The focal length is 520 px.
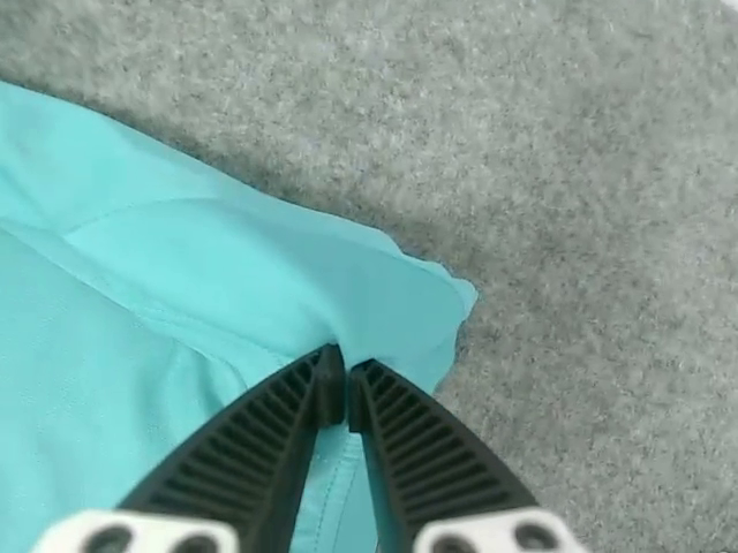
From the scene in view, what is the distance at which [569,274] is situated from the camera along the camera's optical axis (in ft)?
0.783

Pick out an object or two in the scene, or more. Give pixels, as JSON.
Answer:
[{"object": "teal shirt", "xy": [232, 266]}]

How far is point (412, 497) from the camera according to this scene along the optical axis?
86 mm

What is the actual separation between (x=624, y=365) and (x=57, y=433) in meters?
0.238

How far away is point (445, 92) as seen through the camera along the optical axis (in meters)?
0.222

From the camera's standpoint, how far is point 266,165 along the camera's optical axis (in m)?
0.208

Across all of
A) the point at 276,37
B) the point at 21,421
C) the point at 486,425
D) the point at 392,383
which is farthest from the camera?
the point at 486,425

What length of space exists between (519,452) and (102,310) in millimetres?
184

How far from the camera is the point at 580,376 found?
24.3 centimetres

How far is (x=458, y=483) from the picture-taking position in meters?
0.087

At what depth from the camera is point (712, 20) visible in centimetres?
24.7

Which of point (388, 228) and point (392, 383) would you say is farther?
point (388, 228)

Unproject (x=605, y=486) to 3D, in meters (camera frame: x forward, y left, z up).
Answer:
(0.250, -0.108, -0.100)

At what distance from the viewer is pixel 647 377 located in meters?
0.251

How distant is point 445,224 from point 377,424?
134 mm

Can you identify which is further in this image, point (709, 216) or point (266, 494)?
point (709, 216)

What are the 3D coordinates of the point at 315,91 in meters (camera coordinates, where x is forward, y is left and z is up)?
(0.210, 0.026, 0.075)

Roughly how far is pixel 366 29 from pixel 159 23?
0.079m
